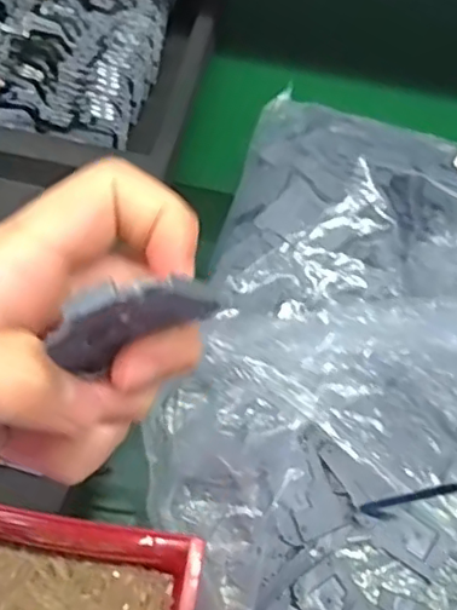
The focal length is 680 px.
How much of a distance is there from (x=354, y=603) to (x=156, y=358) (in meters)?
0.24

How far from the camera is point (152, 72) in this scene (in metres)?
0.48

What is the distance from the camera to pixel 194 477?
348 mm

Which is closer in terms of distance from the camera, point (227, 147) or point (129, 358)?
point (129, 358)

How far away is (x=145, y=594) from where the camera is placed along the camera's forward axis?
1.088 feet

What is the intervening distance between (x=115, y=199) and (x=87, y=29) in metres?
0.37

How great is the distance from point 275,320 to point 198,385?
0.177 feet

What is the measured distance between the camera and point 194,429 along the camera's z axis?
35.4cm

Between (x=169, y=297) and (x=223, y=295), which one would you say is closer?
(x=169, y=297)

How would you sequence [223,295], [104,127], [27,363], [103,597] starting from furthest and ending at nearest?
1. [104,127]
2. [223,295]
3. [103,597]
4. [27,363]

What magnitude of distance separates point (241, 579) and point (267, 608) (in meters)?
0.02

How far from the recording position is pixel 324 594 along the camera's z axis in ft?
1.12

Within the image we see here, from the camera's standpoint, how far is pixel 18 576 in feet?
1.08

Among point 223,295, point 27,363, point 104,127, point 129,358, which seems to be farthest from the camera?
point 104,127

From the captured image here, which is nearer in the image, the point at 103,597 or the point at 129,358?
the point at 129,358

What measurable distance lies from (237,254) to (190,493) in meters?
0.14

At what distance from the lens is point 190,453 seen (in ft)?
1.15

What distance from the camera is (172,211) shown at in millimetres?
160

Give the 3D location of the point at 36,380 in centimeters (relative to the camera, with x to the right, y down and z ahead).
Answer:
(-3.8, 1.5, 13.0)

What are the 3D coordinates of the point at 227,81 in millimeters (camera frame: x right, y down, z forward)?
(-2, -158, 508)

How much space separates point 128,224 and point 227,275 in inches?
8.97

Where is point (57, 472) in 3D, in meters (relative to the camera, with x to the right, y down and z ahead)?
(-0.044, 0.043, 0.169)

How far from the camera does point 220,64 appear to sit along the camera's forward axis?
0.52m
